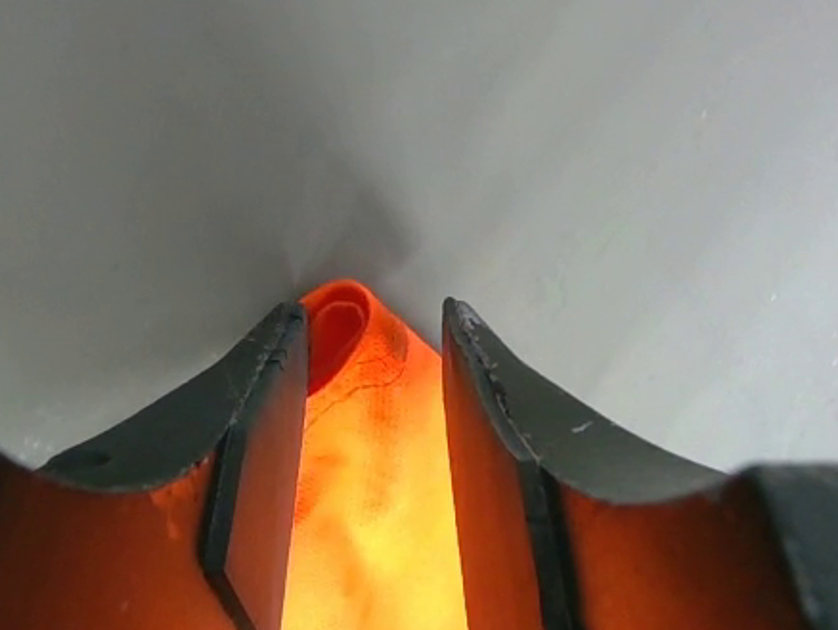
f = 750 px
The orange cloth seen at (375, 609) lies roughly 9 centimeters from the fingertips.
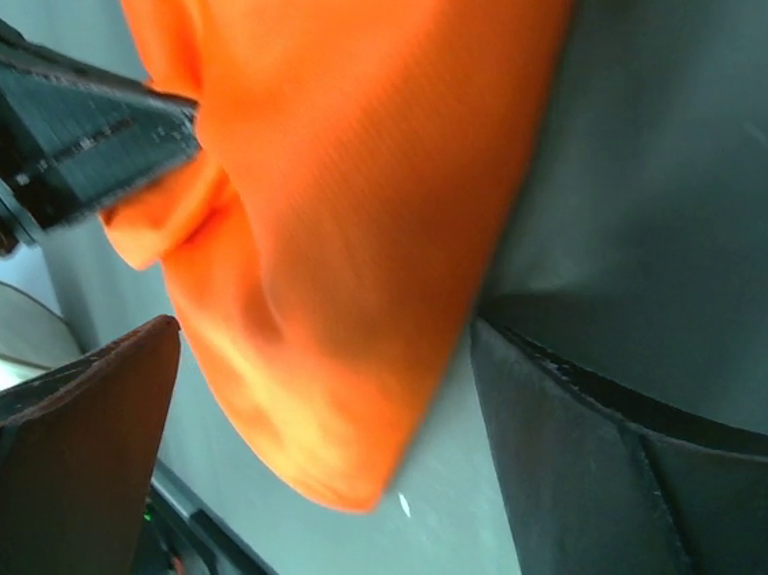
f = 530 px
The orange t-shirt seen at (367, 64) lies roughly 8 centimeters from the fingertips.
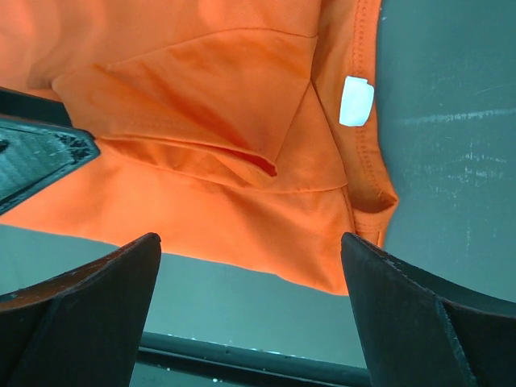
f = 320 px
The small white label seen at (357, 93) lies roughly 10 centimeters from the fingertips.
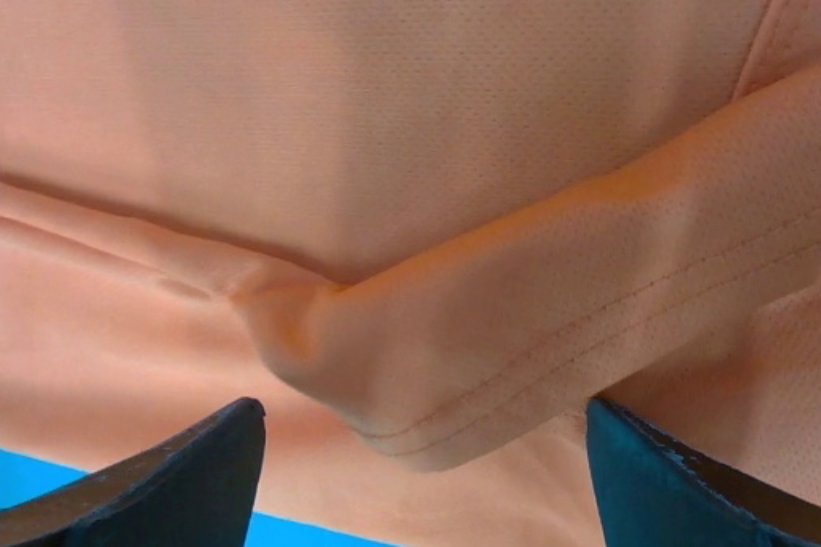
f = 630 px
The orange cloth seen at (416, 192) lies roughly 5 centimeters from the fingertips.
